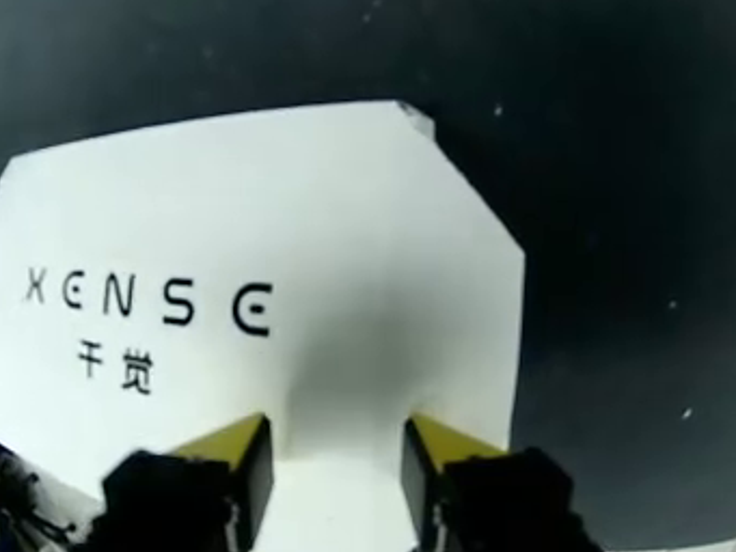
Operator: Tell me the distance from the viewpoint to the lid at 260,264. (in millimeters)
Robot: 133 mm
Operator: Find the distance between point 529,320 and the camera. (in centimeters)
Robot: 16.8 cm
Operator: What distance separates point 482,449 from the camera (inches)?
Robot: 3.8 in
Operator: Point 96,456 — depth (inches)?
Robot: 5.9 in
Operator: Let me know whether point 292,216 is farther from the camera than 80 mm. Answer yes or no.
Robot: yes
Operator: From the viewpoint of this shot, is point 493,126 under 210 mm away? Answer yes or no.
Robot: yes
